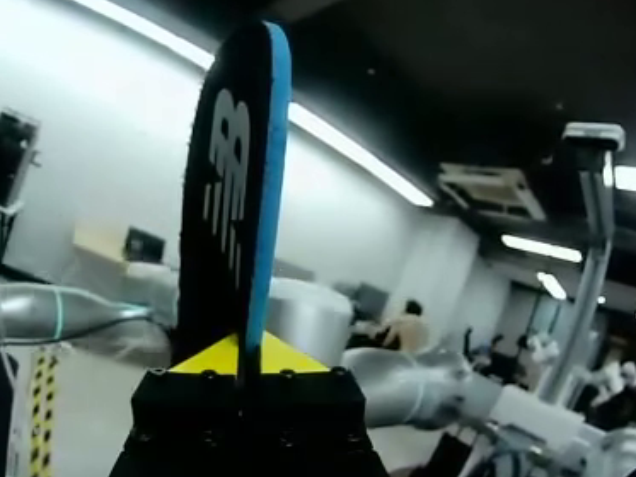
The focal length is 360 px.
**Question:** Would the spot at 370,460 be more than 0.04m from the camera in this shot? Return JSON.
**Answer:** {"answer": true}

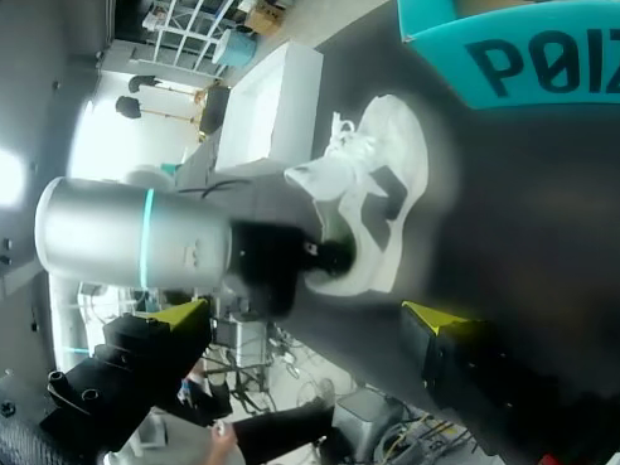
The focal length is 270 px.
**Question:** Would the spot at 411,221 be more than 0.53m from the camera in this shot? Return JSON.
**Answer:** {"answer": false}

